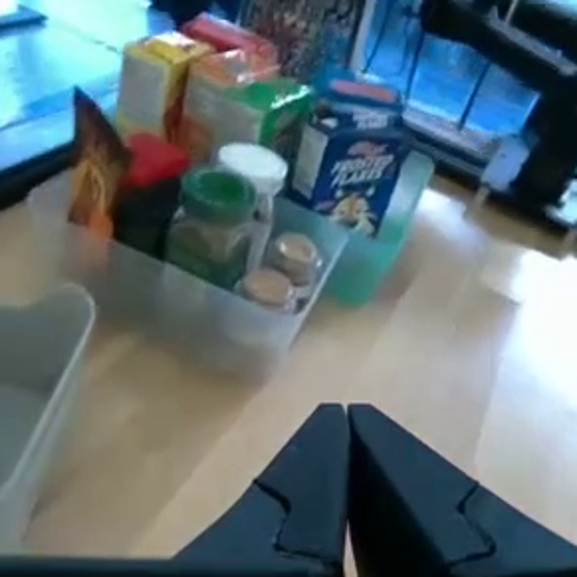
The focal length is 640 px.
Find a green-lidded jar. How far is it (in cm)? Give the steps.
Pixel: (211, 230)
Edges: (199, 277), (228, 174)
Size in the image = sqrt((228 - 199)^2 + (277 - 174)^2) = 107 px
True size ≈ 6.3 cm
Depth = focal length * true size / size in the image = 640 * 6.3 / 107 = 37.7 cm
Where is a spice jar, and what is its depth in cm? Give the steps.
Pixel: (296, 260)
Edges: (281, 234), (313, 291)
Size in the image = sqrt((313 - 281)^2 + (291 - 234)^2) = 65 px
True size ≈ 4.4 cm
Depth = focal length * true size / size in the image = 640 * 4.4 / 65 = 43.3 cm
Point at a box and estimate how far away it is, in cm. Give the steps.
Pixel: (159, 56)
Edges: (121, 72), (182, 96)
Size in the image = sqrt((182 - 121)^2 + (96 - 72)^2) = 66 px
True size ≈ 4.7 cm
Depth = focal length * true size / size in the image = 640 * 4.7 / 66 = 45.6 cm
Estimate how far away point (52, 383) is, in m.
0.350
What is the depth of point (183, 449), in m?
0.359
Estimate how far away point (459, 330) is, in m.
0.519
